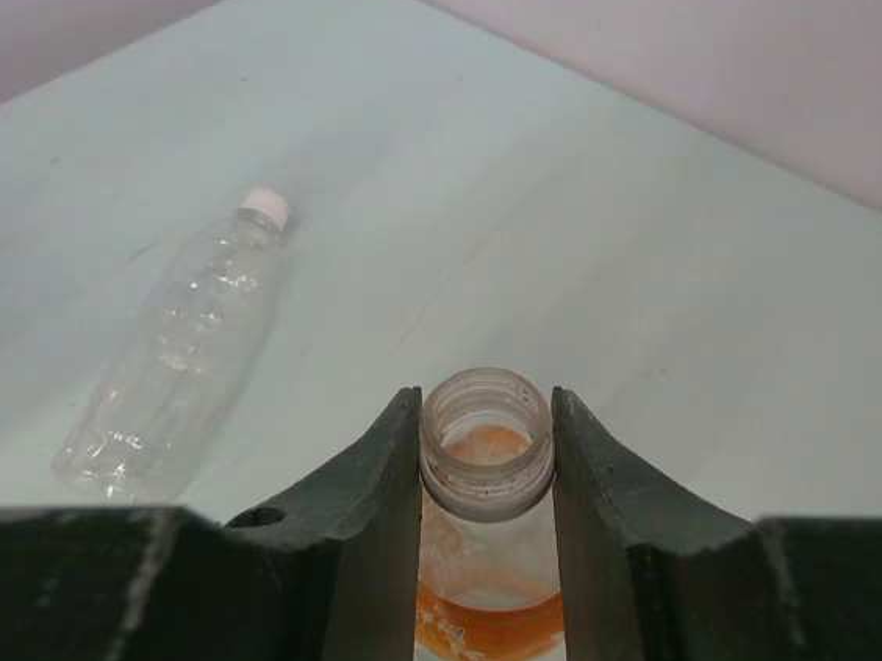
With respect to the white cap at 263,199, the fingertips show up on the right side of the frame.
the orange-tinted bottle is the destination; in depth from the camera, the white cap at 263,199 goes closer
To place the white cap at 263,199 at the orange-tinted bottle, the robot would have to move it horizontally to the right in the image.
Vertical direction of the orange-tinted bottle from the white cap at 263,199 in the frame: down
